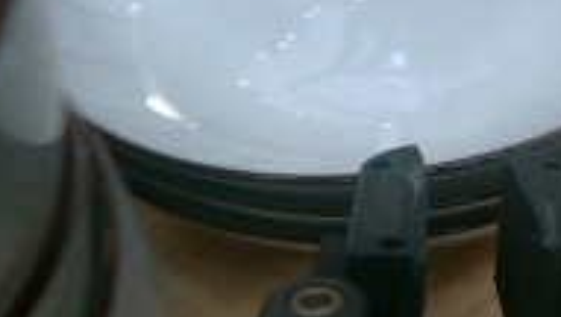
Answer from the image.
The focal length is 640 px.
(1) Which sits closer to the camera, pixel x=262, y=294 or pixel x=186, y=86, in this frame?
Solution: Pixel x=262, y=294.
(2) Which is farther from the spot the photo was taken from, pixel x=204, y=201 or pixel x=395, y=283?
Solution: Pixel x=204, y=201.
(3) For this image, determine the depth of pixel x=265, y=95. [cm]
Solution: 17.5 centimetres.
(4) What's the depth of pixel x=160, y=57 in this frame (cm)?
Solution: 18.1 centimetres.
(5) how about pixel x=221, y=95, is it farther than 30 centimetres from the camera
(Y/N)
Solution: N.
